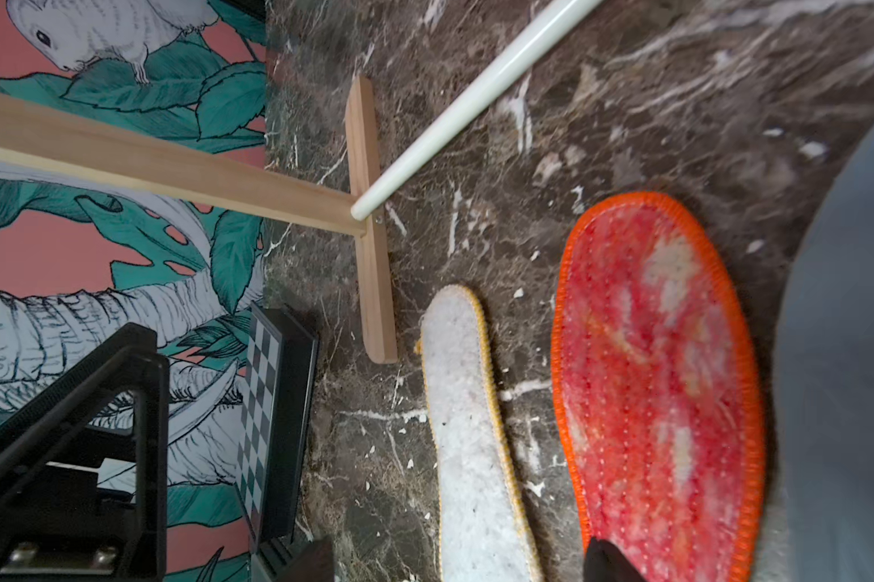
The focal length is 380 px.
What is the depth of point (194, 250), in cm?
54.2
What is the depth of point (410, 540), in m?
0.274
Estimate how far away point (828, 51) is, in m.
0.115
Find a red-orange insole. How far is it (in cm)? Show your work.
Pixel: (658, 402)
Edge pixels: (564, 447), (762, 420)
Size in pixels = √((762 − 564)² + (447 − 420)²) = 200 px
True size ≈ 7.2 cm
Distance = focal length × true size ÷ size in pixels = 380 × 7.2 ÷ 200 = 13.7 cm
